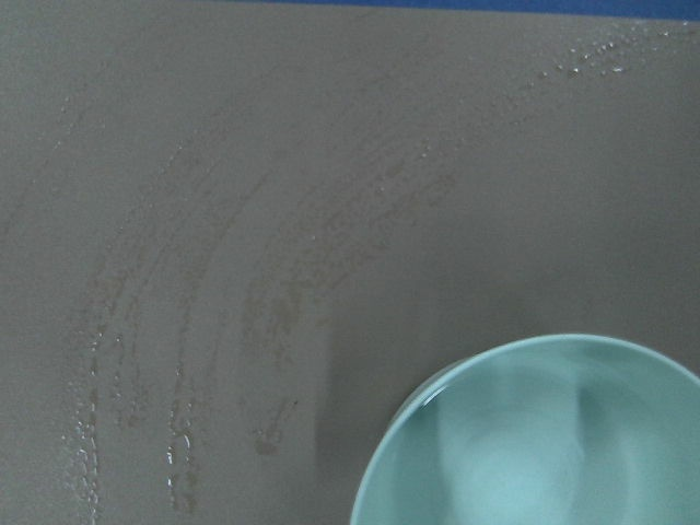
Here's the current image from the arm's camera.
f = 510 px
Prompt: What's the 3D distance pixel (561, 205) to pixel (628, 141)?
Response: 3.5 centimeters or so.

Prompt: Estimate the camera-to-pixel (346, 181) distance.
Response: 18.3 centimeters.

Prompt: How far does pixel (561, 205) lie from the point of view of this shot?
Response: Estimated at 18.7 centimeters.

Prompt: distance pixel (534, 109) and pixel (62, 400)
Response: About 19.8 centimeters, straight-line.

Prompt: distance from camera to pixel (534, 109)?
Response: Approximately 18.7 centimeters.

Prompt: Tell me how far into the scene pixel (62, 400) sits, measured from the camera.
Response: Somewhere near 17.6 centimeters.

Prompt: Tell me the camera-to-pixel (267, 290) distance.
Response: The camera is 18.0 centimeters from pixel (267, 290).

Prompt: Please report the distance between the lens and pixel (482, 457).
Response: Looks like 17.8 centimeters.

